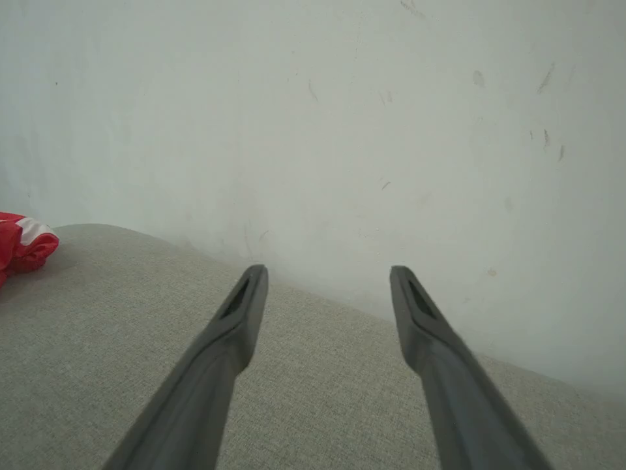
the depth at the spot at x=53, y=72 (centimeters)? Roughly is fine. The camera is 68 cm from the spot at x=53, y=72.
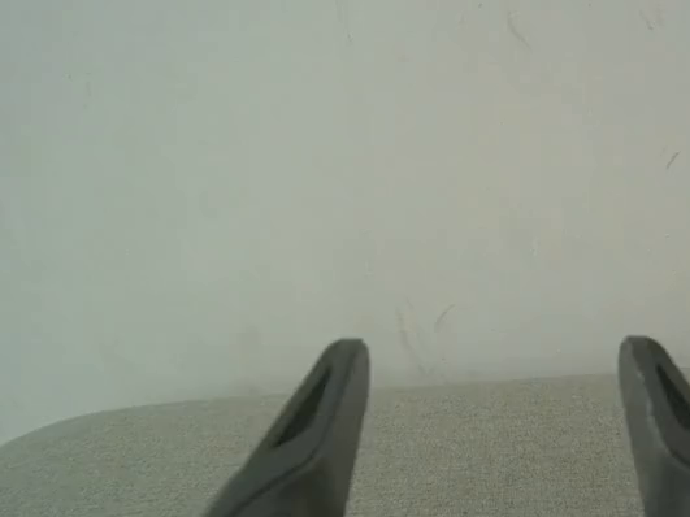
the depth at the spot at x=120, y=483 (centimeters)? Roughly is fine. The camera is 42 cm from the spot at x=120, y=483.
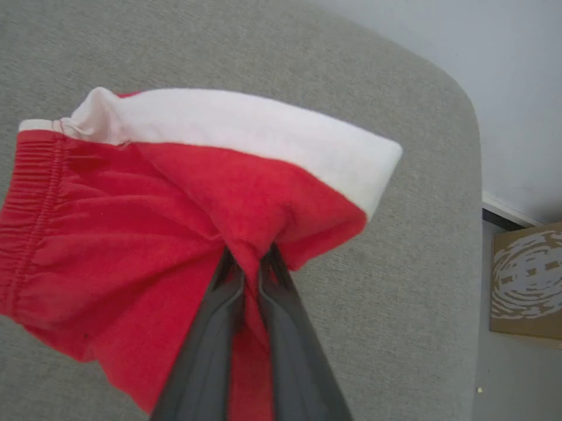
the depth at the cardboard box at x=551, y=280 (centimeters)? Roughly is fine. The camera is 61 cm from the cardboard box at x=551, y=280.
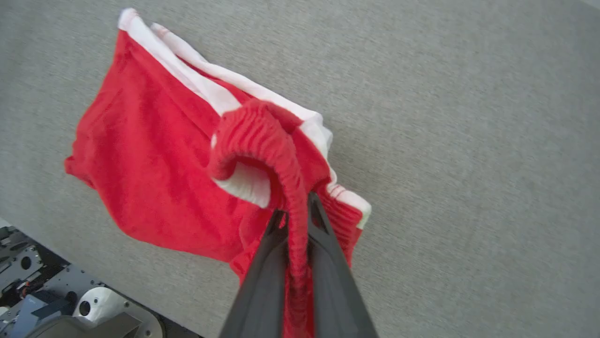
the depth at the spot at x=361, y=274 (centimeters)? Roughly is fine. The camera is 20 cm from the spot at x=361, y=274.
